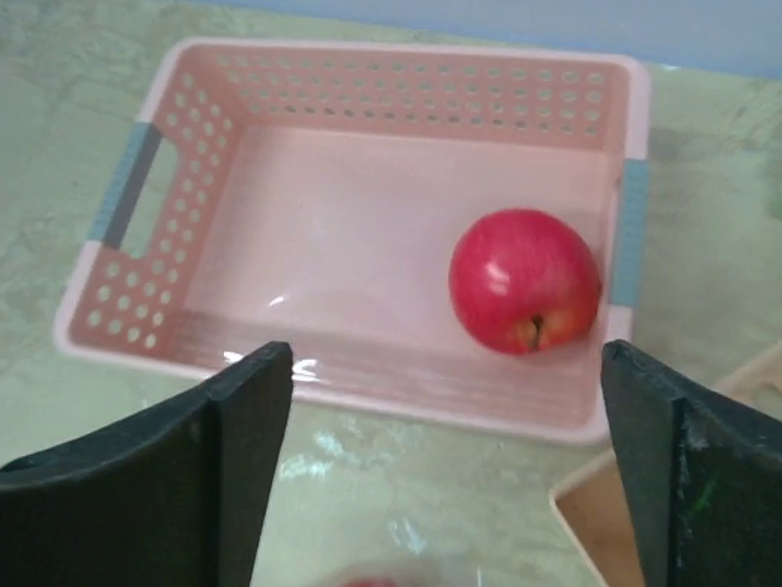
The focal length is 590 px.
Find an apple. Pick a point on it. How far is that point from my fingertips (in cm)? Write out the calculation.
Where the fingertips would meet: at (445, 353), depth: about 15.0 cm
Apple: at (522, 276), depth: about 29.0 cm
Forward = object depth - fingertip depth = 29.0 - 15.0 = 14.0 cm
Right of the fingertips: about 3.6 cm
Down from the fingertips: about -2.3 cm
Straight-line distance = sqrt(forward^2 + right^2 + down^2) = sqrt(14.0^2 + 3.6^2 + (-2.3)^2) = 14.6 cm
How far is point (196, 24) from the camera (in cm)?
49.6
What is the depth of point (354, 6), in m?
0.47
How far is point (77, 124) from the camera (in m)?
0.48
